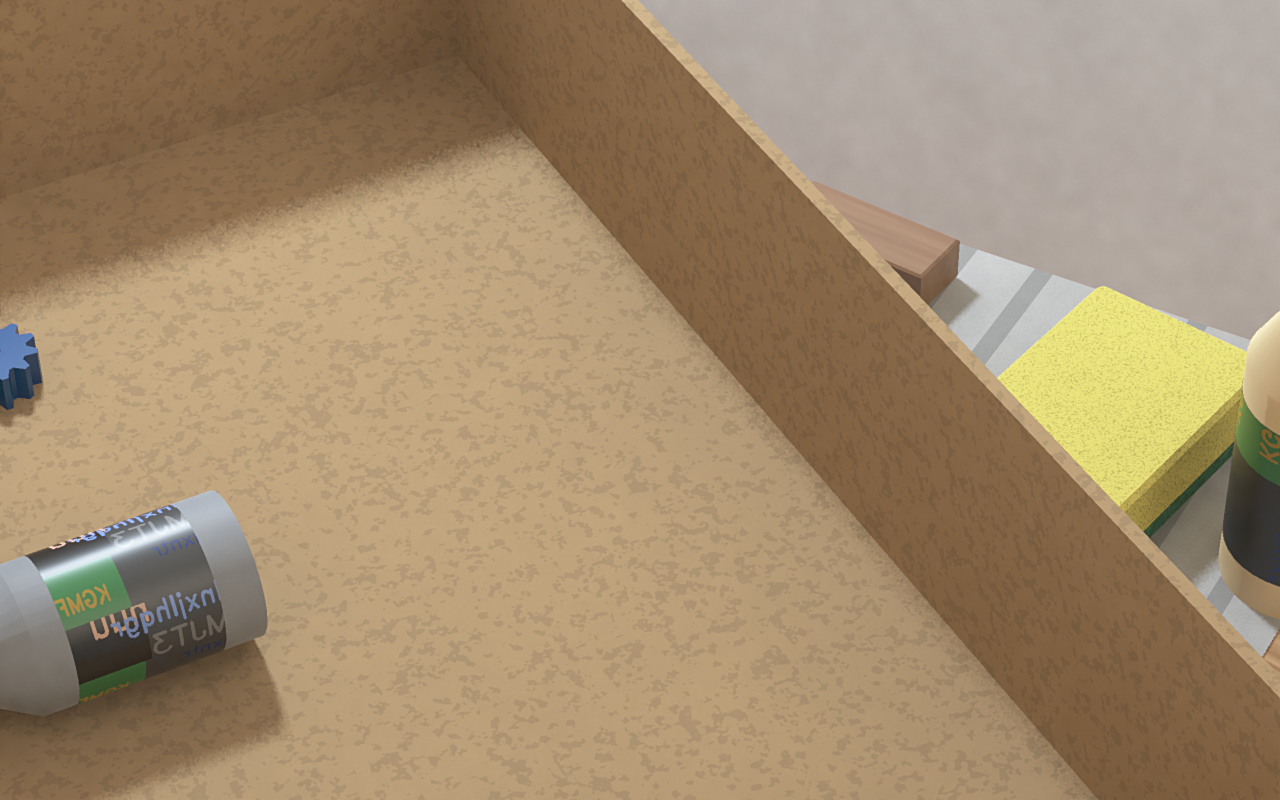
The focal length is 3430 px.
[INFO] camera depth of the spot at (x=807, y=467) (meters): 1.2
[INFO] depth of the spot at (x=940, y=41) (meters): 1.7
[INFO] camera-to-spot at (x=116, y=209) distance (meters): 1.4
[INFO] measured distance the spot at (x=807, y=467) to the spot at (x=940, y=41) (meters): 0.5
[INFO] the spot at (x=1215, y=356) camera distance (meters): 1.2
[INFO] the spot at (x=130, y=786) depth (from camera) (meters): 1.1
